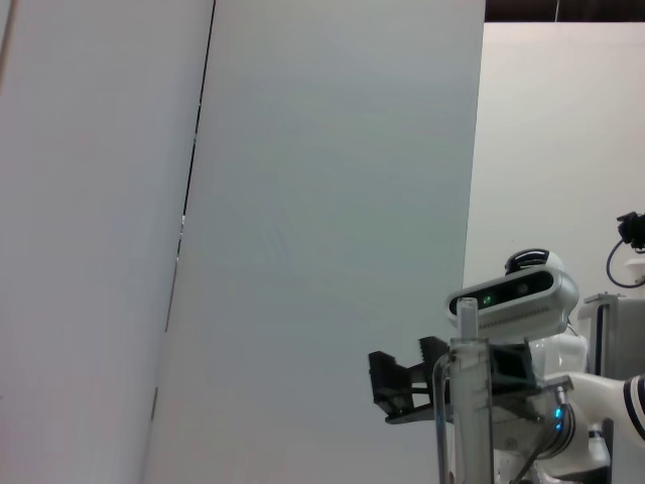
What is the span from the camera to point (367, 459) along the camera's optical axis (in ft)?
2.563

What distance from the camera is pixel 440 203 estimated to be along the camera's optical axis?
824 mm

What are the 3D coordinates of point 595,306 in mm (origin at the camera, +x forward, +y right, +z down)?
(1909, 862, 189)

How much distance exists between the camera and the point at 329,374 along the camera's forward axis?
0.809 m

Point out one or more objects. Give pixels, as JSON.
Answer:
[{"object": "pen", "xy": [471, 394]}]

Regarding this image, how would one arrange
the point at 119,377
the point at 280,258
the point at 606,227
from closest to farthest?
the point at 119,377 → the point at 280,258 → the point at 606,227

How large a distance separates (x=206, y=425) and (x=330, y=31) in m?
0.577

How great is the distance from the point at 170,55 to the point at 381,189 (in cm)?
32.4

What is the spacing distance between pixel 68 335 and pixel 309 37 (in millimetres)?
533

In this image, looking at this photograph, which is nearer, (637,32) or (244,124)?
(244,124)

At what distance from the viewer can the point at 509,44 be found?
3.005 metres

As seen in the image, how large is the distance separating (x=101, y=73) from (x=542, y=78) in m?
2.717

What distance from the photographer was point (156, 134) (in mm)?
770

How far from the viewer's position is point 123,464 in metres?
0.776

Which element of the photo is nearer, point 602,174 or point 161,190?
point 161,190

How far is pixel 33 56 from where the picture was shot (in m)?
0.528

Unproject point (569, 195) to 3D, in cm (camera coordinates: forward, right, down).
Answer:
(280.5, 115.3, -22.5)

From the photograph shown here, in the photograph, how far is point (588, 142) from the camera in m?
2.841
